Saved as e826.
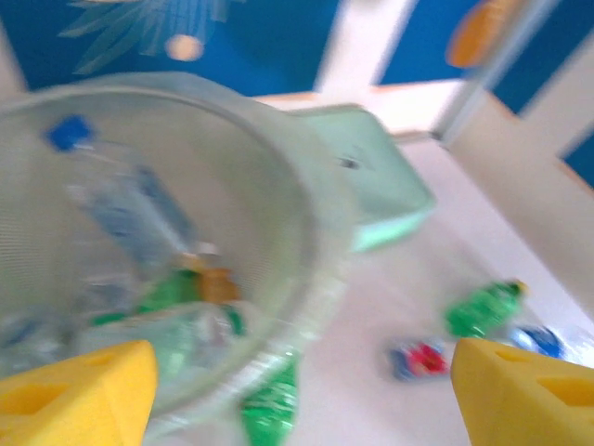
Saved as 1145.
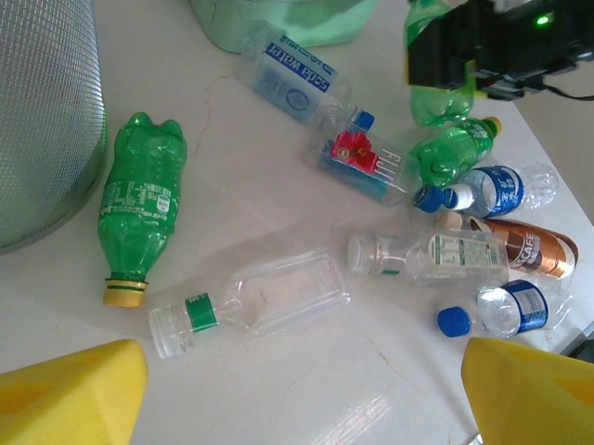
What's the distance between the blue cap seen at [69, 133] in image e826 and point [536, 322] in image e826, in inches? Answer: Approximately 28.1 inches
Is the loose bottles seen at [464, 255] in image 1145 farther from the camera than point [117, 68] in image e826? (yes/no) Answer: No
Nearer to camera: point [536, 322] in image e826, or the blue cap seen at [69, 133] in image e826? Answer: The blue cap seen at [69, 133] in image e826
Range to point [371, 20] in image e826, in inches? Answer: Approximately 22.2 inches
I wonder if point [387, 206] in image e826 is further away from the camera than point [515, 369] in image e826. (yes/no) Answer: Yes
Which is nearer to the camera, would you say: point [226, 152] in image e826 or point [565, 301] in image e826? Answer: Point [226, 152] in image e826
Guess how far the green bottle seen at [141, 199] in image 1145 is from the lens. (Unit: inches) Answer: Approximately 11.1 inches
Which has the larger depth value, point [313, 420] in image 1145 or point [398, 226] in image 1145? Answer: Point [398, 226] in image 1145
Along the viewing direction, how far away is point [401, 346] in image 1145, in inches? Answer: Approximately 15.0 inches
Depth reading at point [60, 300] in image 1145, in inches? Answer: Approximately 11.5 inches
